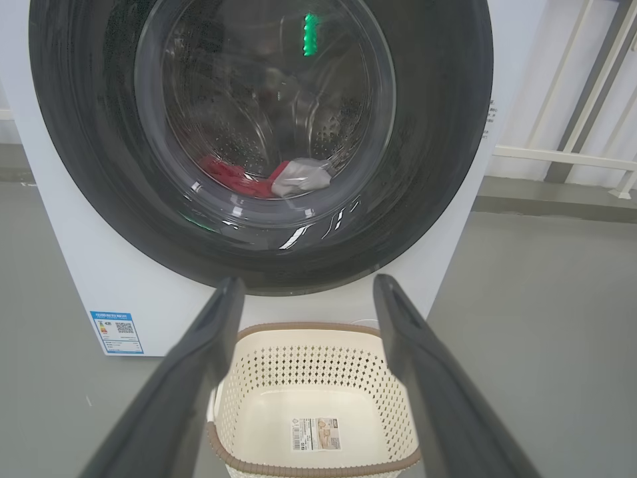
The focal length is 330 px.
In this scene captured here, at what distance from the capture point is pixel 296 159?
1.743ft

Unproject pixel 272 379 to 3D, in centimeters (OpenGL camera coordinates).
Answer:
(-8.8, -26.8, -59.8)

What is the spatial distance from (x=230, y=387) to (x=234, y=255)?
230 millimetres

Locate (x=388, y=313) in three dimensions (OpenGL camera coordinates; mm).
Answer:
(19, -20, -86)

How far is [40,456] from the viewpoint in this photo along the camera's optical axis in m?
0.461

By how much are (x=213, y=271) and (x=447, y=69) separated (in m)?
0.383

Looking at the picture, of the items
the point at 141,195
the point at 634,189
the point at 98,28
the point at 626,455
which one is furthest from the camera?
the point at 634,189

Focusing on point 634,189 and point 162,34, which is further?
point 634,189

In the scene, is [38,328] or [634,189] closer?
[38,328]

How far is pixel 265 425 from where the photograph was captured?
545mm

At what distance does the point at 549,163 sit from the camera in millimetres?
1671

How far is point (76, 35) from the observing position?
1.043 ft

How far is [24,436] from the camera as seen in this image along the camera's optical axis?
0.482 meters

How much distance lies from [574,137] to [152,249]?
1.784 metres

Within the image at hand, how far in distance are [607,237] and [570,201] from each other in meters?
0.210

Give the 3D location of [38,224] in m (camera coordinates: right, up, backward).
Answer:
(-0.900, 0.048, -0.993)

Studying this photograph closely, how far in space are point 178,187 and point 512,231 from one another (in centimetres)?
130.8

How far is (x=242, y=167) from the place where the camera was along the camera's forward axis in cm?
54.2

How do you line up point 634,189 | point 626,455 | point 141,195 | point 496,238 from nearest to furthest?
point 141,195 < point 626,455 < point 496,238 < point 634,189

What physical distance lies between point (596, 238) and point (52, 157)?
5.817 feet

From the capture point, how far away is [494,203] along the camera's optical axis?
144.7 cm

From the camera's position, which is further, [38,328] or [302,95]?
[38,328]

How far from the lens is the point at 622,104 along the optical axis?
1.415m
